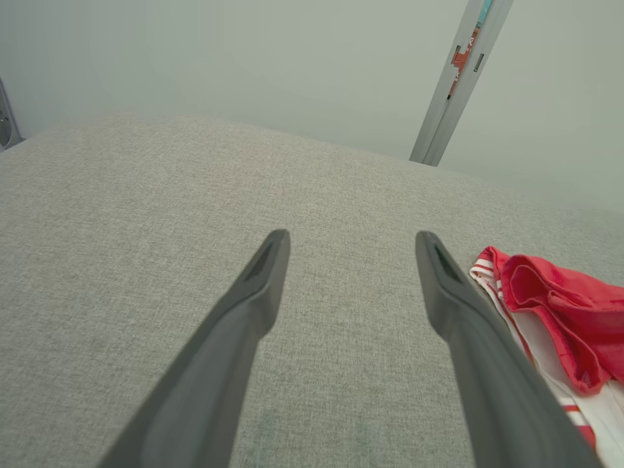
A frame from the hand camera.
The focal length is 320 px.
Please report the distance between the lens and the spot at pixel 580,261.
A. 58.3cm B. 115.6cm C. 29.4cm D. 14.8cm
C. 29.4cm
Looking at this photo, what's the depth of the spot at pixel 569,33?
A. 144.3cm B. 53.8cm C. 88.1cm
B. 53.8cm
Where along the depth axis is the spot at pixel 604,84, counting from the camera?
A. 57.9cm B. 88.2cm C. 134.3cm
A. 57.9cm
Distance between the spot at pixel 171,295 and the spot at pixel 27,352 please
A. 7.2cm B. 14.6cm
A. 7.2cm
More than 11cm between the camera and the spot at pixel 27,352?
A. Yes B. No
A. Yes
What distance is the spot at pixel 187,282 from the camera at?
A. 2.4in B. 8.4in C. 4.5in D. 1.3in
B. 8.4in
